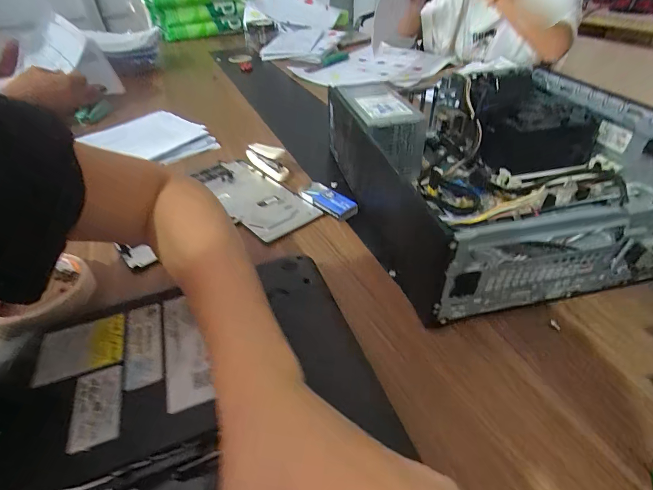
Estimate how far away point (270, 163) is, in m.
0.50
